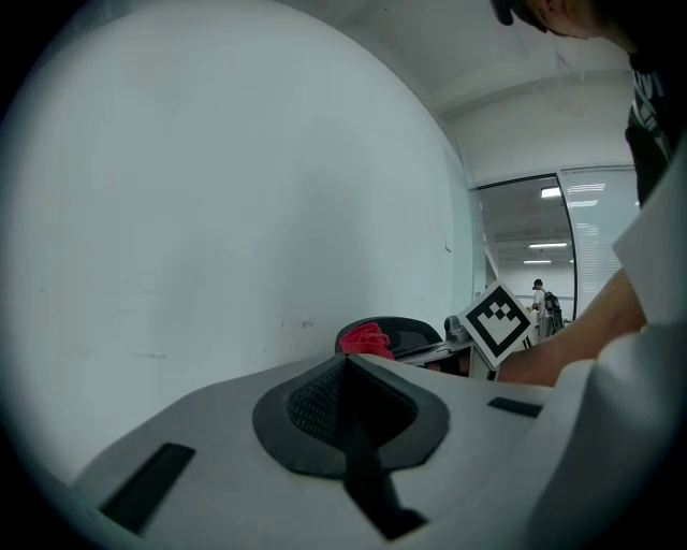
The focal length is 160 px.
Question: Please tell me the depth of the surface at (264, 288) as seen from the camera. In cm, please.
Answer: 27.4 centimeters

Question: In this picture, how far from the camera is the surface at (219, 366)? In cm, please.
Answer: 21.5 centimeters

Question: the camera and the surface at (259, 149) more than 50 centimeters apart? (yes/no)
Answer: no

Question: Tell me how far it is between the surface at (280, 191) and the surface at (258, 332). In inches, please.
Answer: 10.8 inches

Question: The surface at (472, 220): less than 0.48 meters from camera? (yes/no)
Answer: no

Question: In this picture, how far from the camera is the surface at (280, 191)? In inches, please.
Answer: 11.5 inches

